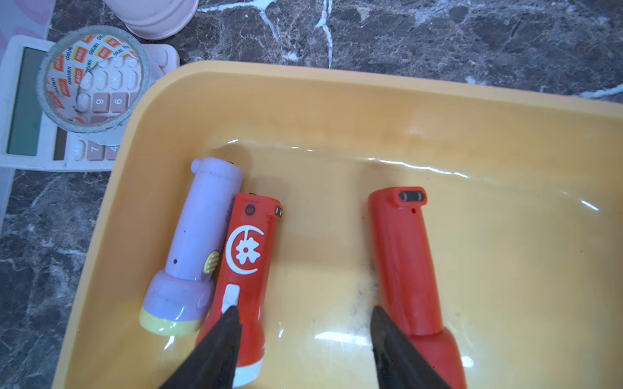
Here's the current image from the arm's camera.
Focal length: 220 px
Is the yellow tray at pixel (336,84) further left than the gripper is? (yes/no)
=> No.
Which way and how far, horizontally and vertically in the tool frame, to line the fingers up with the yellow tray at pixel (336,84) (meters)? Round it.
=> 0.02 meters to the right, 0.08 meters up.
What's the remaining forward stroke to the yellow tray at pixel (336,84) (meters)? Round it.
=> 0.08 meters.
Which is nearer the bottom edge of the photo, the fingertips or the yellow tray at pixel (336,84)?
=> The fingertips.
